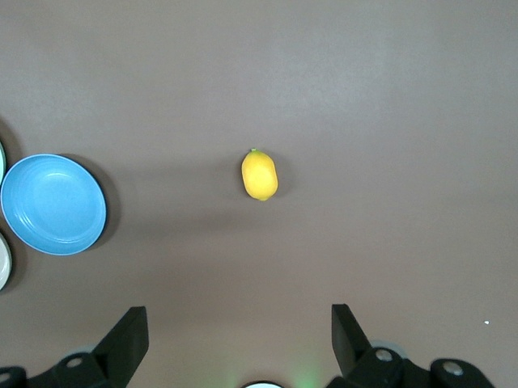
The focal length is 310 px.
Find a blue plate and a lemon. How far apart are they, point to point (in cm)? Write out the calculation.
Blue plate: pixel (53, 204), depth ≈ 59.6 cm
Lemon: pixel (260, 175), depth ≈ 51.8 cm
Gap across the image ≈ 40.1 cm
Depth gap = 59.6 − 51.8 = 7.8 cm
Distance = √(gap across the image² + depth gap²) = √(40.1² + 7.8²) = 40.9 cm
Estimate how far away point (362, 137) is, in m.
0.56
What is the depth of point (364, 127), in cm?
55.9
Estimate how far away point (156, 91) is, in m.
0.56
